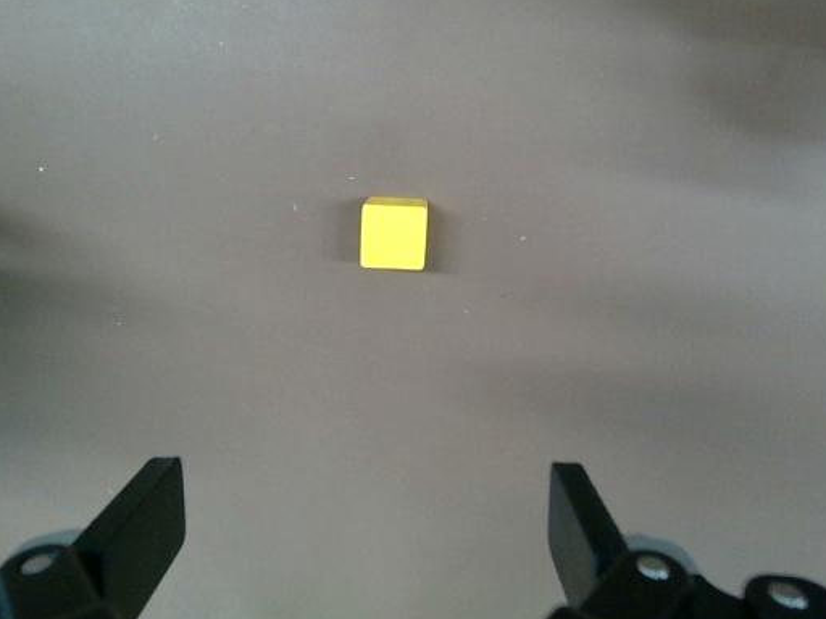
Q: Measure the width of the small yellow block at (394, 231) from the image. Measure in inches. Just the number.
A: 1.9
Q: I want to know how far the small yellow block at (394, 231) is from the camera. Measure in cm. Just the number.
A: 48.0
